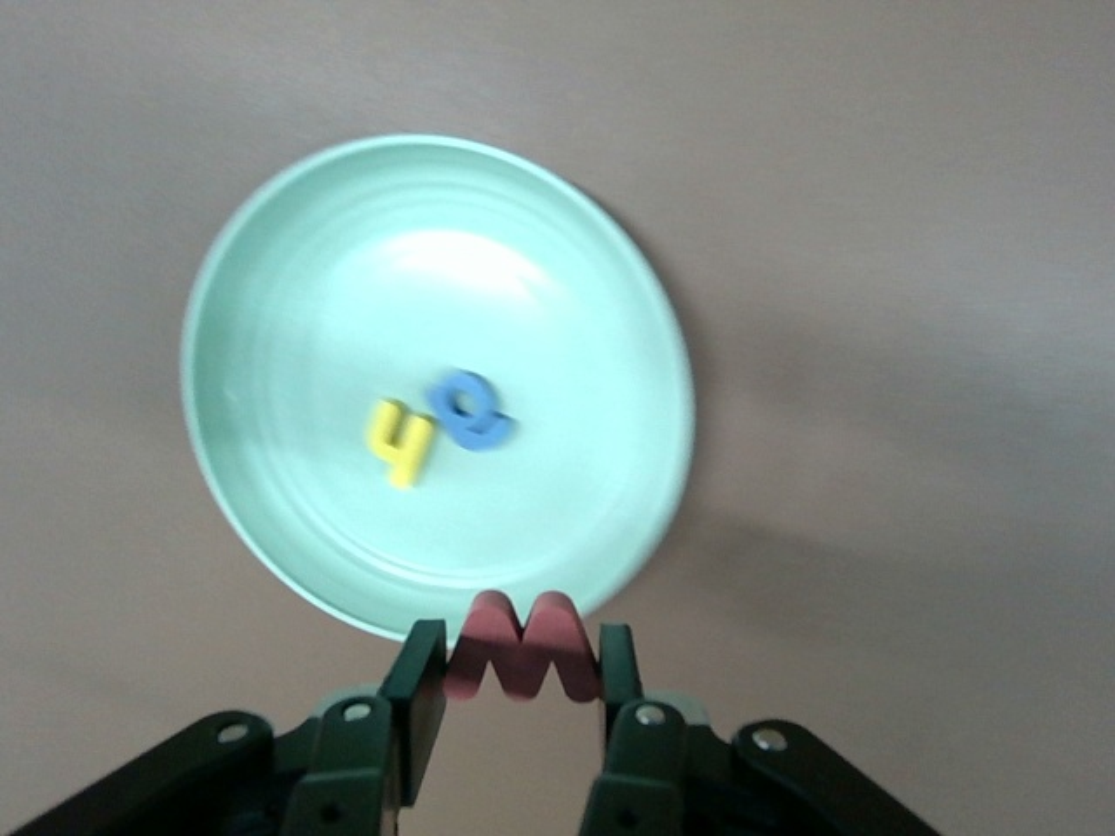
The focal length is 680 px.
how wide would u say the blue a-like letter is
a: 25mm
b: 14mm
c: 46mm
Answer:
a
What's the spatial distance between the green plate at (525, 262) and the blue a-like letter at (473, 413)?
a: 20mm
b: 36mm
c: 116mm
d: 64mm
Answer:
d
Quick one: depth of the green plate?
a: 112mm
b: 169mm
c: 255mm
Answer:
c
